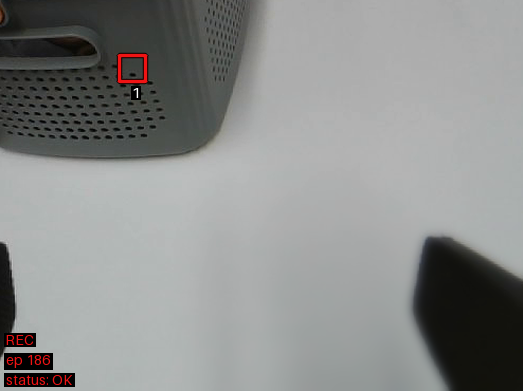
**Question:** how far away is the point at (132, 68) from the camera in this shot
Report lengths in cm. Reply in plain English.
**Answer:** That's 38.0cm.

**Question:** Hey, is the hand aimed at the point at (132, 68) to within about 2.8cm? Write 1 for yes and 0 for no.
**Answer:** 0

